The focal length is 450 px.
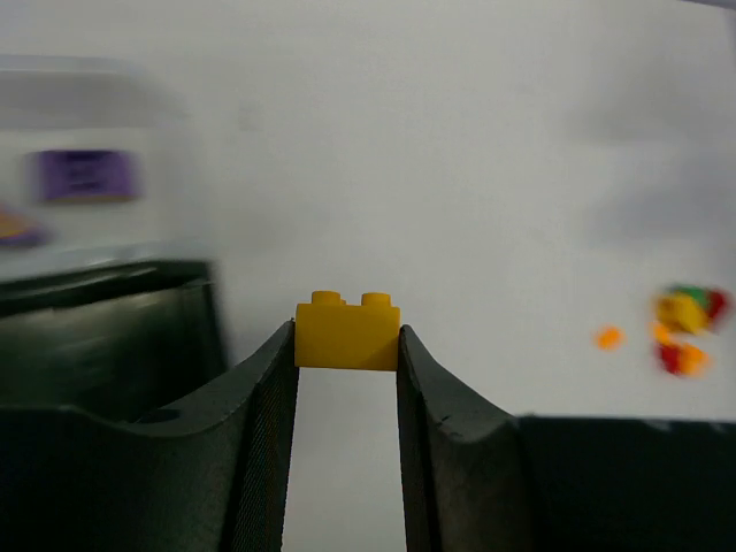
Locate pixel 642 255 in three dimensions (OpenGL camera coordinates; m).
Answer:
(0.363, 0.030, -0.587)

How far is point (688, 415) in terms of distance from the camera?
606 mm

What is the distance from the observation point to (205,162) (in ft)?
1.164

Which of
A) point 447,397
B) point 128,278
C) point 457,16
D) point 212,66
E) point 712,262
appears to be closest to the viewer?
point 447,397

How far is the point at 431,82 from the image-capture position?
1.509 feet

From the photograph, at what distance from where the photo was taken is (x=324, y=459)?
378mm

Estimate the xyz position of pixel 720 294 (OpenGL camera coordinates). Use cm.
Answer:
(48.3, -2.2, -60.7)

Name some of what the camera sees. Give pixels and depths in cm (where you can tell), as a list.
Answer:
- clear bin (92, 138)
- yellow brick (347, 334): 13.7 cm

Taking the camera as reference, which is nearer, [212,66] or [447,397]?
[447,397]

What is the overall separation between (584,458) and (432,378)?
0.066m

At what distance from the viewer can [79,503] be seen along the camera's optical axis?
0.041 meters

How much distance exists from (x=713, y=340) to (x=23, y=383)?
31.89 inches

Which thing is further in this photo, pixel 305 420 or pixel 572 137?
pixel 572 137

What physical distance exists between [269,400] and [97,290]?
0.207m

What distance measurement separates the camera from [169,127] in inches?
13.56

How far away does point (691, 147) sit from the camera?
0.659 meters

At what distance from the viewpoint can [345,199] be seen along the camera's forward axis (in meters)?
0.406

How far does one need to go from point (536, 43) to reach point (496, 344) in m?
0.362
